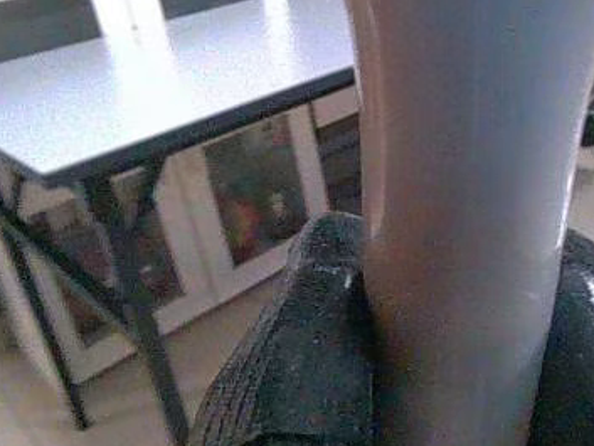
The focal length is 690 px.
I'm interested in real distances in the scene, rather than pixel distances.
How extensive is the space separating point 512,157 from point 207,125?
0.58m

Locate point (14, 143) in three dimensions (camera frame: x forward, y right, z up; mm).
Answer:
(650, -253, 73)

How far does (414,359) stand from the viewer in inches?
2.72

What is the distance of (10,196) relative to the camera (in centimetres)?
107.3

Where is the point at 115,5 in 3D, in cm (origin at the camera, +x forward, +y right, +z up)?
(118.4, -30.5, 36.9)

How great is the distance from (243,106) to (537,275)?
58.4 cm

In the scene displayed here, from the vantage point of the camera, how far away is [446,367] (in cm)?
6.7

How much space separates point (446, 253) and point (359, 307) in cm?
1.4

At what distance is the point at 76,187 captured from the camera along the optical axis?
0.61 m

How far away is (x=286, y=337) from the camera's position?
0.07 m

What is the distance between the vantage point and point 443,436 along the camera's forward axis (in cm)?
7.2

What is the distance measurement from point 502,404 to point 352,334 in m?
0.02

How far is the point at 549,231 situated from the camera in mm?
60

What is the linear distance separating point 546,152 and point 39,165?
0.56m

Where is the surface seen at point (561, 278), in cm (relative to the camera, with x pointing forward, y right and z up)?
(7.0, 2.8, -0.6)

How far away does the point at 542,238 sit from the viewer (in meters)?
0.06

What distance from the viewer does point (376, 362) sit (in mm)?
72
